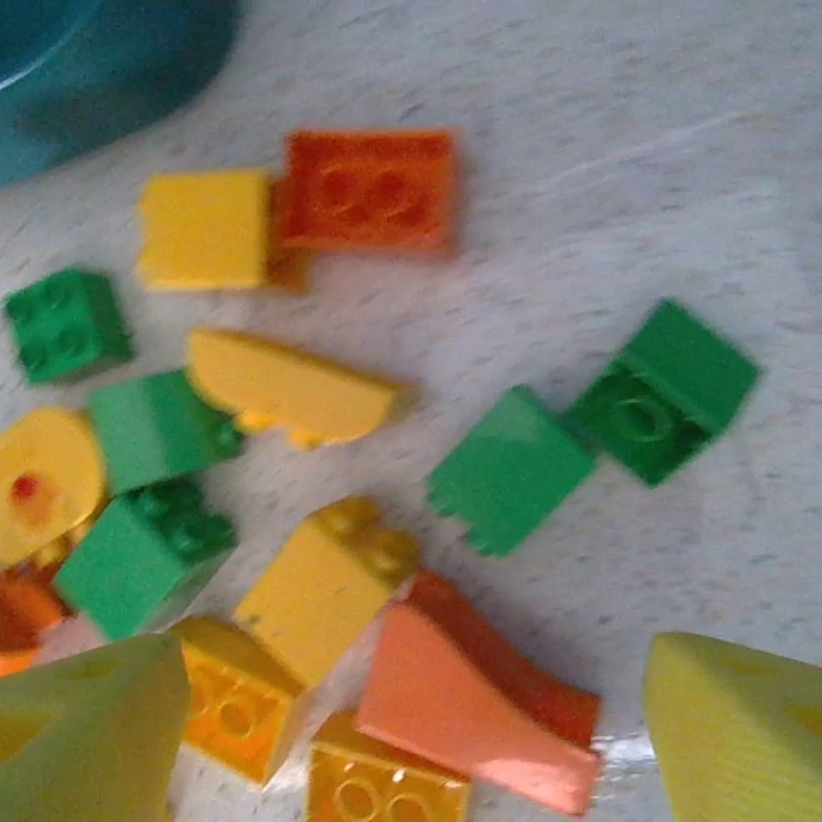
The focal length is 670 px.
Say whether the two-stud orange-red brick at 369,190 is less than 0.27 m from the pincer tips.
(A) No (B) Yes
B
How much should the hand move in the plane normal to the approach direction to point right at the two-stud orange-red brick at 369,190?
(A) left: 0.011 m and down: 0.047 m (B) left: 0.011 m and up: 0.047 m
B
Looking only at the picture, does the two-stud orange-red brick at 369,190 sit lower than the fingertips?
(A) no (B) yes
A
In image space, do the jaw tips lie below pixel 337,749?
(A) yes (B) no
B
